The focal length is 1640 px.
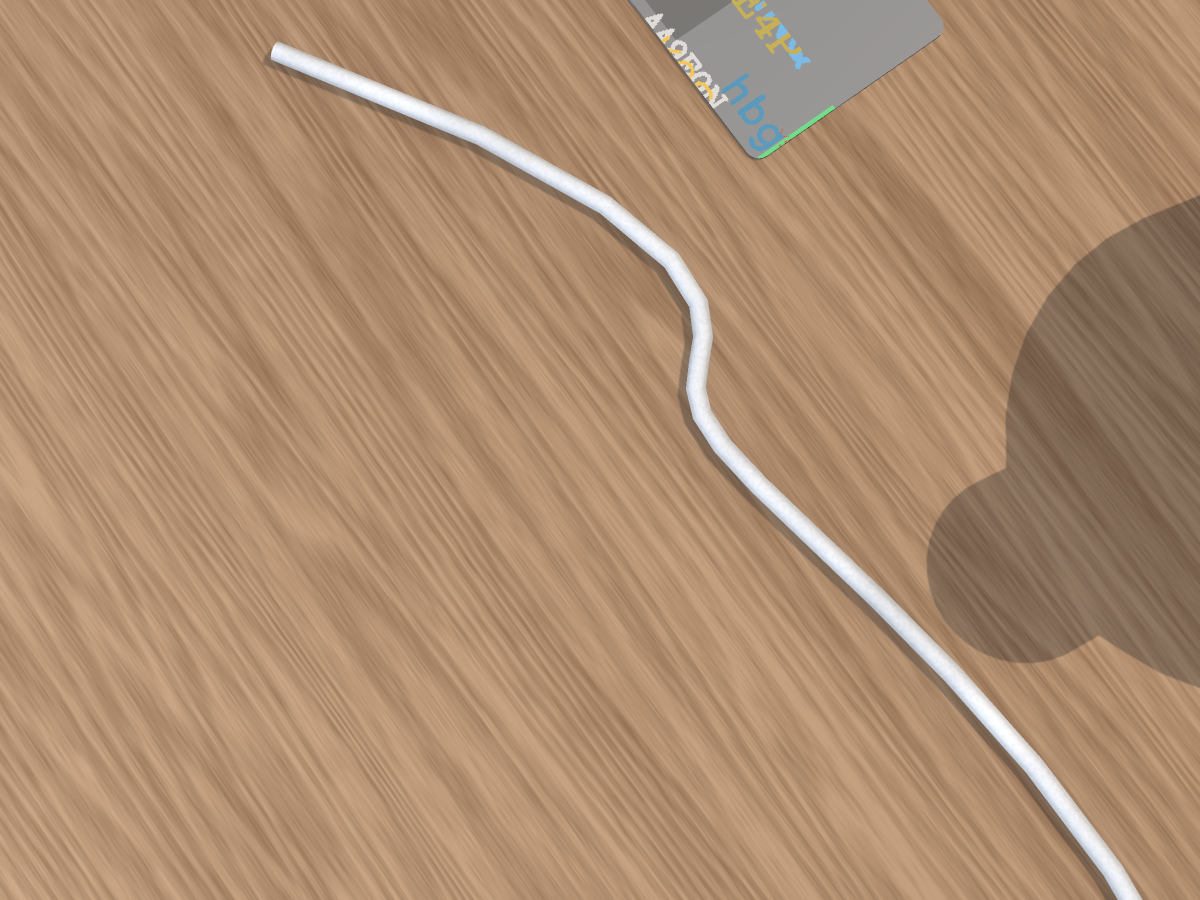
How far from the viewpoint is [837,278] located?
35.8 cm

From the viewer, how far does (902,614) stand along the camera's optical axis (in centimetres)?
34.2

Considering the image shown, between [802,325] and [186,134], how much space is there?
14.2 centimetres

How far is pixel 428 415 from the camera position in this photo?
35.3cm

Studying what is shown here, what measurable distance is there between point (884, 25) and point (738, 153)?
0.145 ft

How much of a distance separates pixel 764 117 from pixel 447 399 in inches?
3.70

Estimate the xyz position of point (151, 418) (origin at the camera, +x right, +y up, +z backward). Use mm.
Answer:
(-97, 7, -352)

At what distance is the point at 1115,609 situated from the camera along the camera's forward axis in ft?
1.137

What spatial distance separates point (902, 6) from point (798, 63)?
0.027 m

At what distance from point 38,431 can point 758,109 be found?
0.564 feet

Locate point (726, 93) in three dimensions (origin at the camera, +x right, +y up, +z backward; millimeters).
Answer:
(28, 79, -363)

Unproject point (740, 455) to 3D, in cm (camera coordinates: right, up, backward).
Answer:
(3.0, -0.1, -34.7)

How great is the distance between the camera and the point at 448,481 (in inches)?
13.80

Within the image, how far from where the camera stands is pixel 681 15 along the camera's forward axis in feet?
1.202

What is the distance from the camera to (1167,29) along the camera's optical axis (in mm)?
367

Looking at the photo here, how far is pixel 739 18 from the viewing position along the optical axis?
36.6 cm

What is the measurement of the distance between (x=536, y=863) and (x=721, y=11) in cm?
19.0

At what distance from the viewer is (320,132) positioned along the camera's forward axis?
36.3cm
